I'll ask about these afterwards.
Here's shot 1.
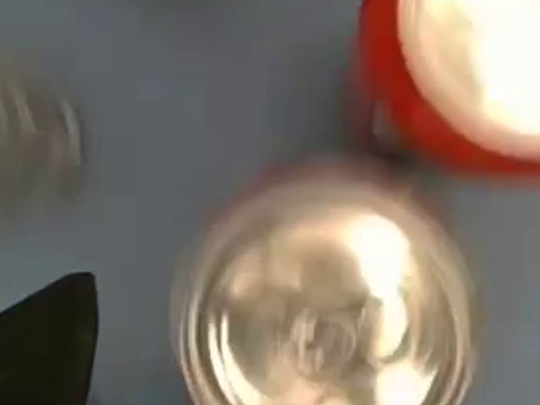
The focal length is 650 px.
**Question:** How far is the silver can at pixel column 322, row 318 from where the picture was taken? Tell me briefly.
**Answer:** That's 0.115 m.

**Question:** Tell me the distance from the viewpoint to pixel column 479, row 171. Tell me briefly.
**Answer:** Looks like 0.126 m.

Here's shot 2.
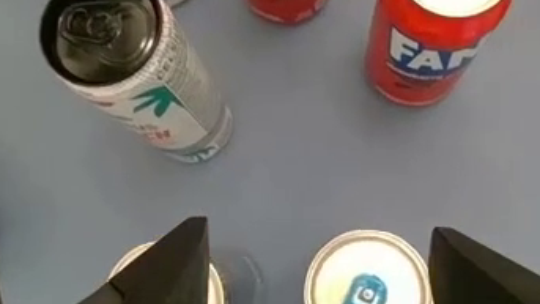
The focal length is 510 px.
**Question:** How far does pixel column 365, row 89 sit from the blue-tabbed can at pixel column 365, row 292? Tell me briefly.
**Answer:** Just about 0.189 m.

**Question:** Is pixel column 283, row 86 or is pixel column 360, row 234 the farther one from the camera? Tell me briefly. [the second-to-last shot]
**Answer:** The farther one is pixel column 283, row 86.

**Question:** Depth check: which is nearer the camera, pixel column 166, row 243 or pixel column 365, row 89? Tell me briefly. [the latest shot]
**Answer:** It's pixel column 166, row 243.

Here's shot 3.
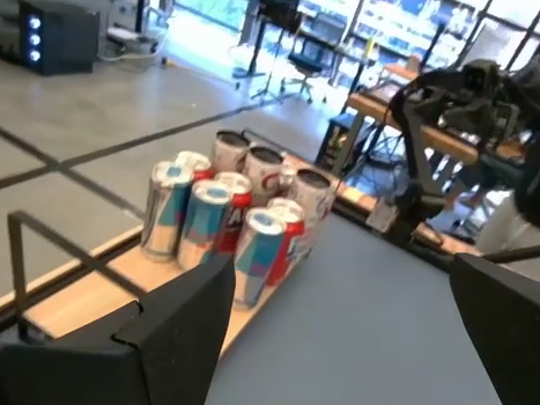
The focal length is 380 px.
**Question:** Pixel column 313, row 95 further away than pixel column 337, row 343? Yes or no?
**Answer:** yes

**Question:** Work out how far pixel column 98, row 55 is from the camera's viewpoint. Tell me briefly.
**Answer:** 4.073 m from the camera.

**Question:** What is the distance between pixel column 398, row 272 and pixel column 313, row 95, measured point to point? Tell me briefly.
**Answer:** It's about 4.278 m.

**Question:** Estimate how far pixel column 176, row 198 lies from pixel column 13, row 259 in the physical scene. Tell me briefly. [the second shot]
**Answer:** It's about 0.125 m.

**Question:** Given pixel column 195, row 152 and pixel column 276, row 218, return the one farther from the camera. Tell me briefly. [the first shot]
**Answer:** Pixel column 195, row 152.

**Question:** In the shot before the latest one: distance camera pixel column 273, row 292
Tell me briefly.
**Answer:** Pixel column 273, row 292 sits about 0.337 m away.

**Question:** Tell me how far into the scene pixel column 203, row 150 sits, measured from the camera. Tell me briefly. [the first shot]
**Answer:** It's about 0.240 m away.

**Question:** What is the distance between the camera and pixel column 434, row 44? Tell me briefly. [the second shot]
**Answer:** Its depth is about 0.255 m.

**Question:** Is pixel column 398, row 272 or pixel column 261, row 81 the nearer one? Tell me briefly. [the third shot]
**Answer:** Pixel column 398, row 272 is the nearer one.

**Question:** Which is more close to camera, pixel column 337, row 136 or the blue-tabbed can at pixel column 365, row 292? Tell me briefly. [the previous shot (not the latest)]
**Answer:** The blue-tabbed can at pixel column 365, row 292 is nearer the lens.

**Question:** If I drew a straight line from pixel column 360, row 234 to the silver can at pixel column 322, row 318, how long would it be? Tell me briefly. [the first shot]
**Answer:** It's about 0.016 m.

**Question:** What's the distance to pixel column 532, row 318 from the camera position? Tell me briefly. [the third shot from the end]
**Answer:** Roughly 0.233 m.

